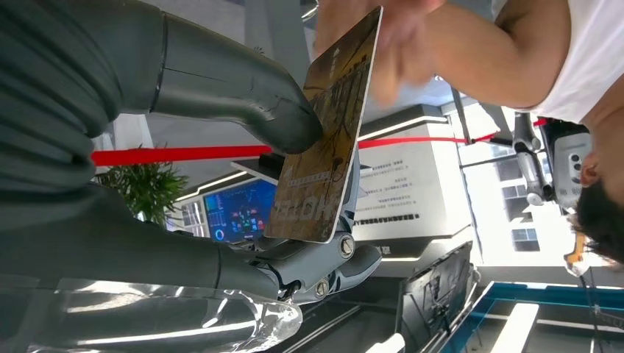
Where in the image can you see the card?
[327,140]

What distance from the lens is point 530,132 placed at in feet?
5.056
